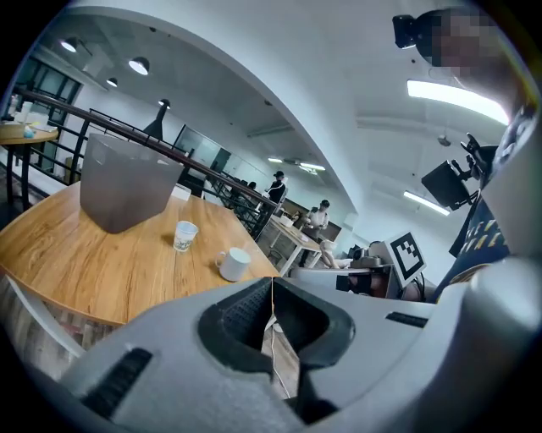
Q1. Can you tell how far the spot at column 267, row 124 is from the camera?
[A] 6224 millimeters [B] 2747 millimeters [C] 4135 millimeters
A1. C

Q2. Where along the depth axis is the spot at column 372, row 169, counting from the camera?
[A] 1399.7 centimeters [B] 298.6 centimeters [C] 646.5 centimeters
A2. B

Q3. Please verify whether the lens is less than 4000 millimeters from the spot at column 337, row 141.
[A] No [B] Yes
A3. B

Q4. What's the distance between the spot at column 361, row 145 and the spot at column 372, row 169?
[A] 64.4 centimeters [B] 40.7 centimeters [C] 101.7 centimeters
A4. C

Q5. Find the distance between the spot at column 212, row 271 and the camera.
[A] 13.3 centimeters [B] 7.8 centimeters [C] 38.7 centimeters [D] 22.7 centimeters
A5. C

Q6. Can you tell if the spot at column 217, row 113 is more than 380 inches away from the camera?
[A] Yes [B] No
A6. B

